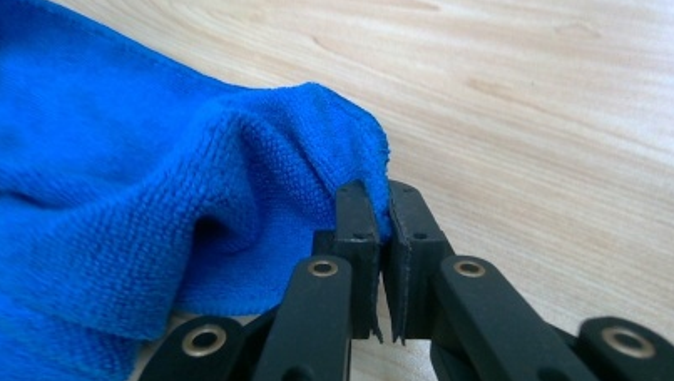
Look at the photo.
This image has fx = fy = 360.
1. Where along the depth axis is the spot at pixel column 112, row 258, counting from the camera? In mm, please. A rough figure will do.
98 millimetres.
2. Let me know the depth of the blue cloth at column 139, row 154. In mm, please. A rough figure will do.
164 millimetres.
3. how far away is the spot at pixel column 541, row 186 from the camera in this shot
In mm, please. A rough figure will do.
142 millimetres.
4. Does the spot at pixel column 492, row 294 lie farther from the camera than the spot at pixel column 318, row 42?
No.
5. How far into the scene is the spot at pixel column 15, row 249, counting from the camera? In mm, please. A rough figure will do.
107 millimetres.
6. Is the spot at pixel column 246, row 174 farther from the camera than the spot at pixel column 148, row 151, or is it the other way around?
The spot at pixel column 148, row 151.
7. How far is the spot at pixel column 246, row 174 to the blue cloth at column 139, row 154? In mm, please. A rough figure will do.
73 millimetres.
